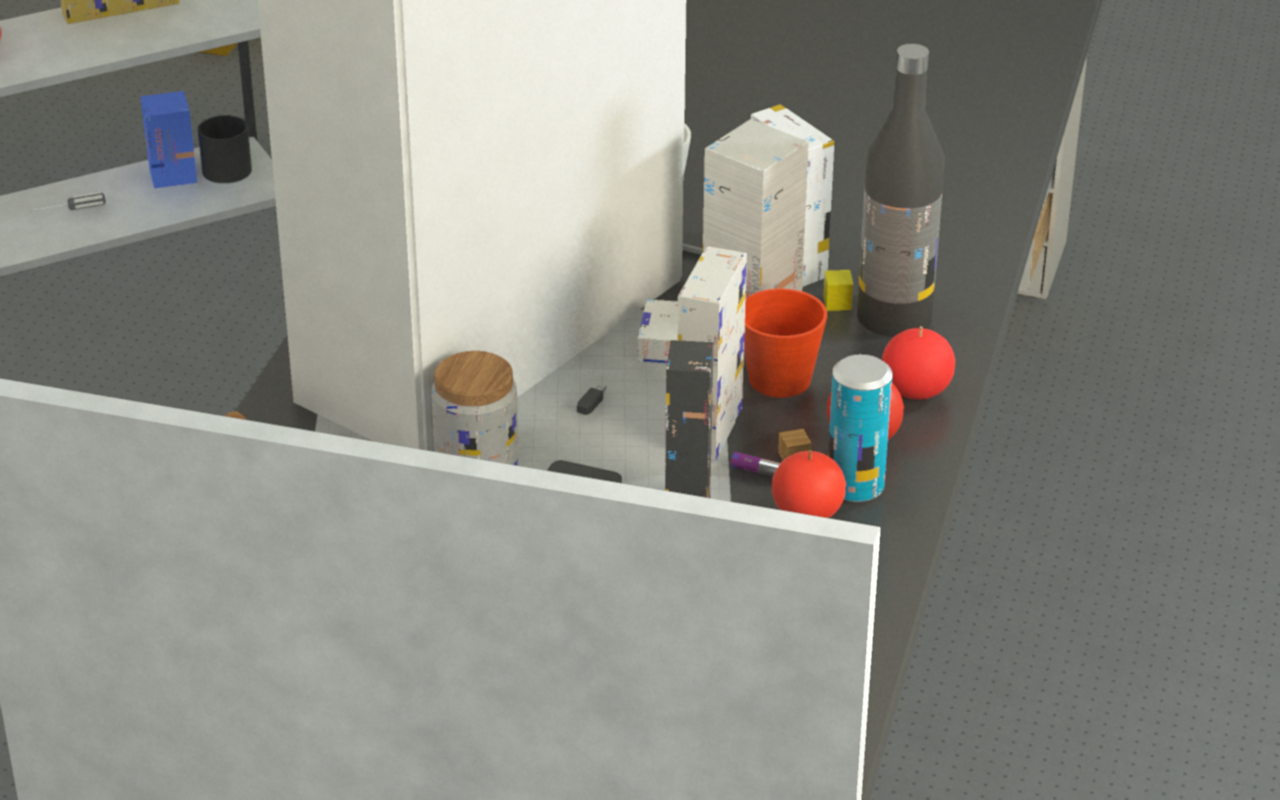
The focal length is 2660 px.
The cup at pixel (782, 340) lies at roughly 8.3 ft from the camera.
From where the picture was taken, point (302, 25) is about 7.5 ft away.
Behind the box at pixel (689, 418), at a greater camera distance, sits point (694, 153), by 2.1 ft.
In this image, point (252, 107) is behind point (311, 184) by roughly 6.6 ft.
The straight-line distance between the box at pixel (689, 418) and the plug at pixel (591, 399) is 0.8 ft.
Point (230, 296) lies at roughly 13.3 ft from the camera.
